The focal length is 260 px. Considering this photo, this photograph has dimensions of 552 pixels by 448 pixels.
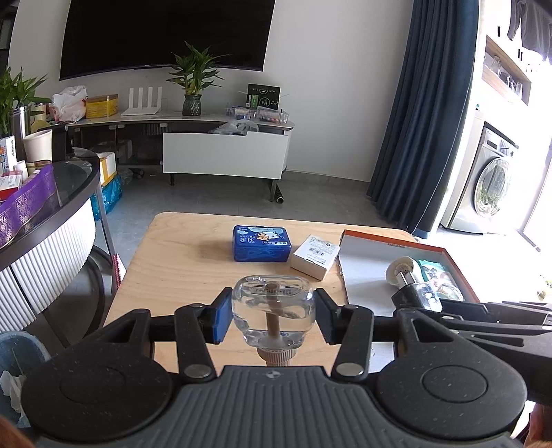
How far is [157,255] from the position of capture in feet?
1.212

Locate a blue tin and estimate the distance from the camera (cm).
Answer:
(261, 243), 38.4 cm

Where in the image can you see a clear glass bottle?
[273,310]

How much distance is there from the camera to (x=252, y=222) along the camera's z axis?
19.41 inches

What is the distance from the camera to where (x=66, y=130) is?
1.598 feet

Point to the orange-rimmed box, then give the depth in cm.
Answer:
[397, 243], 42.8 cm

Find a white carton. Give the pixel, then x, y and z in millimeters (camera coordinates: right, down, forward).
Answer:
(316, 257), at (62, 31, 386)

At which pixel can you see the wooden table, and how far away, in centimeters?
[179, 269], 35.2 centimeters

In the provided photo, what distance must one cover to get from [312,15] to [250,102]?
0.690 m

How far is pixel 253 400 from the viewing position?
0.167 ft

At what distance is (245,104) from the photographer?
1369 mm

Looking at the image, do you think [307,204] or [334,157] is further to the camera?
[334,157]

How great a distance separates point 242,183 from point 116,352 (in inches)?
60.44

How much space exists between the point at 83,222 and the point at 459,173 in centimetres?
195.9

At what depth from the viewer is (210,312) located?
0.332 feet

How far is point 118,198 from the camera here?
1180mm

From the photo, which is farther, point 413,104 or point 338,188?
point 338,188

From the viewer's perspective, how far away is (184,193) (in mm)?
1363

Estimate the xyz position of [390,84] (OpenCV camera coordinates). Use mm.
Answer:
(755, -999, 1365)

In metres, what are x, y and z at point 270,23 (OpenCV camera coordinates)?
(-0.028, -1.204, 1.091)

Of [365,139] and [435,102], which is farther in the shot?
[365,139]

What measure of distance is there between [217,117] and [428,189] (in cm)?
114.1
